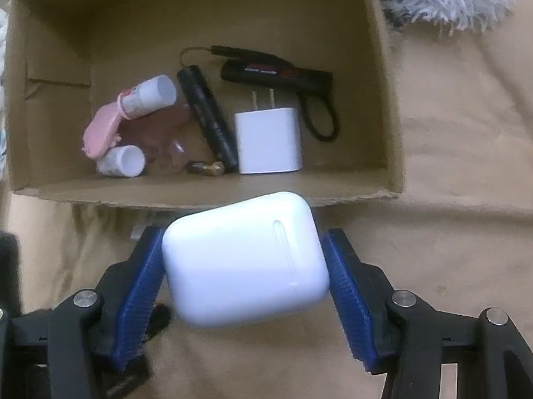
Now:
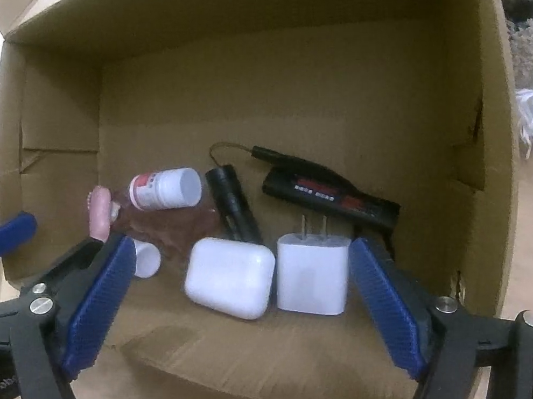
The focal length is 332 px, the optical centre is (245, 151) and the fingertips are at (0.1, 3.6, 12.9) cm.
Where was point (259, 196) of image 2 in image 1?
[220, 86]
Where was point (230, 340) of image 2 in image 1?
[207, 203]
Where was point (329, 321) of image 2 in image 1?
[284, 174]
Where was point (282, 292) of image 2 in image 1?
[242, 158]
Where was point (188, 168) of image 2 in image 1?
[162, 74]
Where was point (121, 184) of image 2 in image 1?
[110, 101]
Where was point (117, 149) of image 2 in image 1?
[105, 80]
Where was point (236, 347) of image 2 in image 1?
[213, 206]
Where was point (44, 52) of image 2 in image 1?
[44, 6]
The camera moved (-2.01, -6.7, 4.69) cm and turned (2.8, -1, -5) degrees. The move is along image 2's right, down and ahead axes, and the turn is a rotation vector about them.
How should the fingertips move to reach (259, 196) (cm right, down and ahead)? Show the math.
Same point in image 1: (220, 86)
Lens distortion: small
Corrected for the turn = (220, 86) rotated by (-2.8, 1, 5) degrees = (231, 101)
Shift in y = 101 - 196 = -95 px
Pixels from centre = 101 - 151 = -50 px
Depth = (focal length × move down - pixels from centre × move ahead) / shift = (332 × (-6.7) - (-50) × 4.69) / (-95) = (-2224.4 - (-234.5)) / (-95) = -1989.9 / (-95) = 20.9 cm
Right of the camera = (x - centre x) × depth / focal length = (259 - 245) × 20.9 / 332 = 0.9 cm
Down from the camera = (y - centre y) × depth / focal length = (196 - 151) × 20.9 / 332 = 2.8 cm
From the fingertips = (right, down, depth) - fingertips = (0.9, 2.8, 20.9) - (0.1, 3.6, 12.9) = (0.8, -0.8, 8.0) cm
Between the fingers? no
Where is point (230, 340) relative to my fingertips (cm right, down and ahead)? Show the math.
Same point in image 1: (207, 203)
Lens distortion: too large to triangulate
Depth by eye ≈ 14.9 cm
Right of the camera ≈ -0.8 cm
Down from the camera ≈ 9.6 cm
From the fingertips = (right, down, depth) - fingertips = (-0.8, 9.6, 14.9) - (0.1, 3.6, 12.9) = (-0.9, 6.0, 2.0) cm
Between the fingers? no
